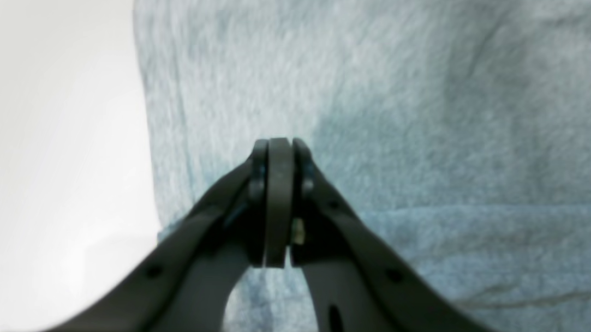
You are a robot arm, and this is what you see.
Question: Report the depth value at the spot at pixel (x=41, y=216).
(a) 18 cm
(b) 8 cm
Answer: (a) 18 cm

Question: How far does the spot at pixel (x=152, y=209) lie from the point of view of this shot?
(a) 31 cm
(b) 84 cm
(c) 18 cm
(d) 51 cm
Answer: (c) 18 cm

Question: distance camera the spot at pixel (x=108, y=18)
(a) 34 cm
(b) 18 cm
Answer: (b) 18 cm

